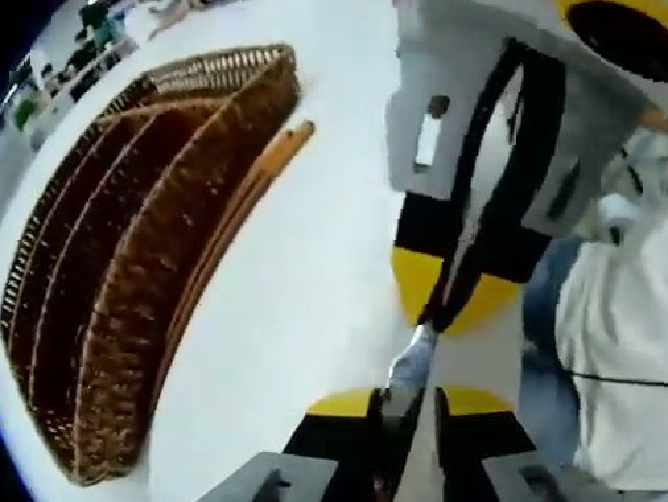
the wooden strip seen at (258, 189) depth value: 0.177m.
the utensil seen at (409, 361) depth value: 0.121m.
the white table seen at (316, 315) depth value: 0.138m.
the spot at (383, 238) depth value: 0.155m.
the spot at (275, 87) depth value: 0.194m.
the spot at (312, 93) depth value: 0.238m.
